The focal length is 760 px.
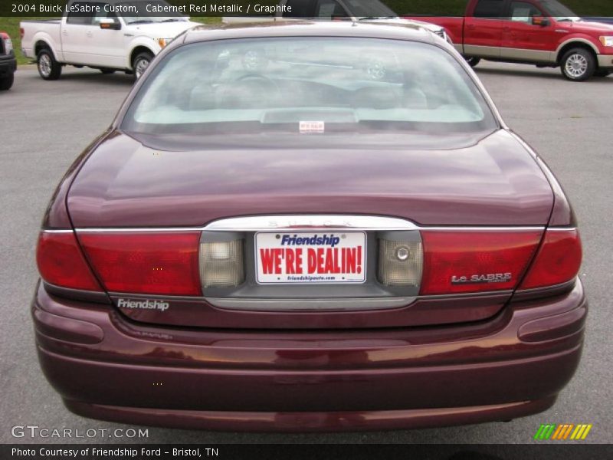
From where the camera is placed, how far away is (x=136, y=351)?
232 centimetres

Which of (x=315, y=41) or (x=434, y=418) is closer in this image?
(x=434, y=418)

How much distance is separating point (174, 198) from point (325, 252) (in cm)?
50

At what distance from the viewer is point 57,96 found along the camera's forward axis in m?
14.4

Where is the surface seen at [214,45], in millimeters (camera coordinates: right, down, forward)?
(-441, -881, 3646)

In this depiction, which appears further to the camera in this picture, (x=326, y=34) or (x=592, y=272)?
(x=592, y=272)

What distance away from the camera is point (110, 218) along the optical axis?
234 cm

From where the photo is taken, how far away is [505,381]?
2.33 metres

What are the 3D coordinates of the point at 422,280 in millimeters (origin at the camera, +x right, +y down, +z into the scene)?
(353, 153, 2318)

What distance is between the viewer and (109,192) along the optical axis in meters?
2.43

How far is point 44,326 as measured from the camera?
2.44 metres

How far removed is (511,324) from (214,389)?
0.93m

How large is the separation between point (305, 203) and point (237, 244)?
0.77 feet

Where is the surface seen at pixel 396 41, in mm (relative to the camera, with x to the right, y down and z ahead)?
(436, -914, 3693)

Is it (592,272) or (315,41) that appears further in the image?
(592,272)

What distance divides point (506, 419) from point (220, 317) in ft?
3.14

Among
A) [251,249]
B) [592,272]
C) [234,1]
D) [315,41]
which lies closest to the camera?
[251,249]

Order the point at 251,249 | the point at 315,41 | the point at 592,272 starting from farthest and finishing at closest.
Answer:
the point at 592,272, the point at 315,41, the point at 251,249

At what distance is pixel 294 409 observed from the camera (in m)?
2.30

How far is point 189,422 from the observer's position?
2355 millimetres

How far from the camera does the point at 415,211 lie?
2.28 meters

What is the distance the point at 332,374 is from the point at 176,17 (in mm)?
14891

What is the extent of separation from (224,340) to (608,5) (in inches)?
1620
